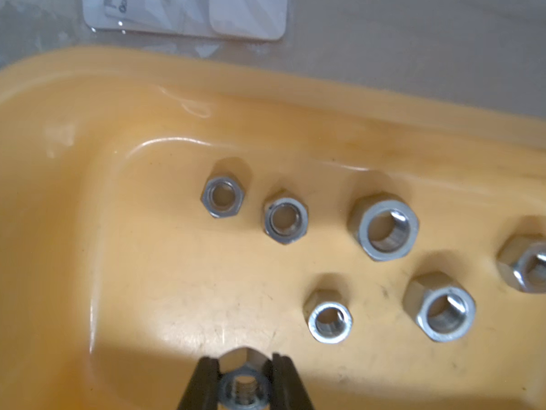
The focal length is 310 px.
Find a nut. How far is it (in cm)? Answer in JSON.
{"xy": [533, 260], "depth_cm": 13.2}
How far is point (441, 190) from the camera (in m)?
0.13
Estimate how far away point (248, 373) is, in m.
0.09
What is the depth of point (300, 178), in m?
0.13
